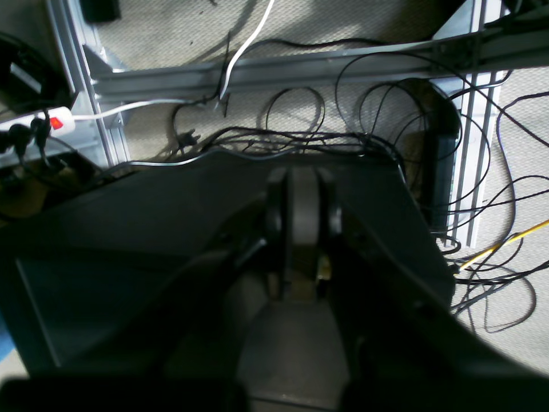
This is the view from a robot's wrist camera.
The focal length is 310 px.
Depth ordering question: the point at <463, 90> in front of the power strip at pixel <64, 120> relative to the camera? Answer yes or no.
yes
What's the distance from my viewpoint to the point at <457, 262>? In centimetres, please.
66.6 centimetres or so.
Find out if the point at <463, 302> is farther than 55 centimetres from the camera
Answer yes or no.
yes
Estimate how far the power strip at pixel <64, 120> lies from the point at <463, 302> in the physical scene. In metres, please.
They're about 0.947 metres apart.
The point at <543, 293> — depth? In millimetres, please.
Its depth is about 655 millimetres.
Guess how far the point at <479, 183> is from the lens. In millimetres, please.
568 millimetres from the camera.
